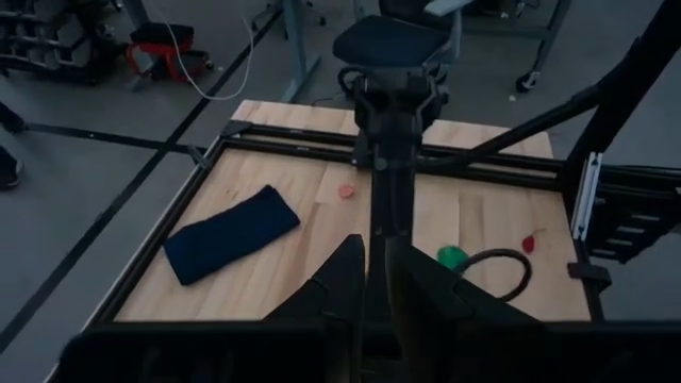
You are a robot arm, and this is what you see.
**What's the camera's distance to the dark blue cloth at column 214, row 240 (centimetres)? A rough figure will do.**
Approximately 62 cm.

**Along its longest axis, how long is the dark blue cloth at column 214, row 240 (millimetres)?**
Maybe 225 mm.

